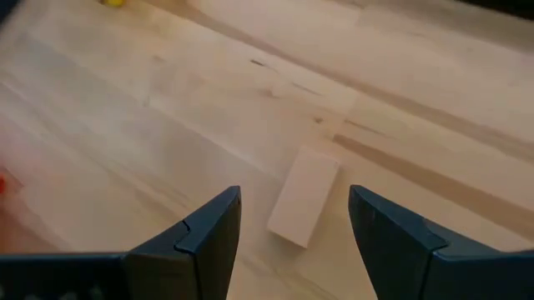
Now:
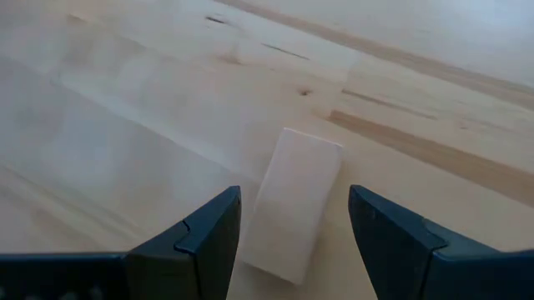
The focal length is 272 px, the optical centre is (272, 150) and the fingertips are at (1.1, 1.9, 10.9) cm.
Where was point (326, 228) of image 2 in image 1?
[326, 215]
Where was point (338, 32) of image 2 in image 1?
[345, 77]
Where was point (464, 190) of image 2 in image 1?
[425, 196]
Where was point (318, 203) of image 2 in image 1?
[321, 199]
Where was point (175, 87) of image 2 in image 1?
[228, 111]
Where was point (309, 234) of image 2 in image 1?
[314, 218]
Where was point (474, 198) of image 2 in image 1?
[431, 202]
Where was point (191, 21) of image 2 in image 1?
[239, 62]
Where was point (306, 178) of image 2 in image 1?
[313, 182]
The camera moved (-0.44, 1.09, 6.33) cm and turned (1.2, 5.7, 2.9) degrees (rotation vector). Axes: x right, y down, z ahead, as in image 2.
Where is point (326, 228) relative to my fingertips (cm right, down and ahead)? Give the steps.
In image 1: (326, 215)
Lens distortion: small
With the camera's turn undone = (326, 215) rotated by (-1.2, -5.7, -2.9) degrees = (302, 218)
Disparity in x = 302 - 326 = -24 px
Pixels from centre = 302 - 272 = 30 px
Depth = (focal length * move right - pixels from centre * move ahead) / disparity = (272 * (-0.44) - 30 * 6.33) / (-24) = (-119.68 - 189.9) / (-24) = -309.58 / (-24) = 12.9 cm
Right of the camera = (x - centre x) * depth / focal length = (326 - 272) * 12.9 / 272 = 2.6 cm
Down from the camera = (y - centre y) * depth / focal length = (228 - 150) * 12.9 / 272 = 3.7 cm
Offset = (right, down, depth) - fingertips = (2.6, 3.7, 12.9) - (1.1, 1.9, 10.9) = (1.5, 1.8, 2.0) cm
If I closed now, would that point be between the fingertips? no
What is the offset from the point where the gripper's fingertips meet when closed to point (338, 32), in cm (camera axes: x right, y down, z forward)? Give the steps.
In image 1: (345, 77)
Lens distortion: small
With the camera's turn undone = (345, 77) rotated by (-1.2, -5.7, -2.9) degrees = (313, 82)
Disparity in y = 82 - 32 = 50 px
Pixels from centre = 82 - 150 = -68 px
Depth = (focal length * move down - pixels from centre * move ahead) / disparity = (272 * 1.09 - (-68) * 6.33) / 50 = (296.48 - (-430.44)) / 50 = 726.92 / 50 = 14.5 cm
Right of the camera = (x - centre x) * depth / focal length = (338 - 272) * 14.5 / 272 = 3.5 cm
Down from the camera = (y - centre y) * depth / focal length = (32 - 150) * 14.5 / 272 = -6.3 cm
Offset = (right, down, depth) - fingertips = (3.5, -6.3, 14.5) - (1.1, 1.9, 10.9) = (2.4, -8.2, 3.6) cm
If I closed now, would that point be between the fingertips? no
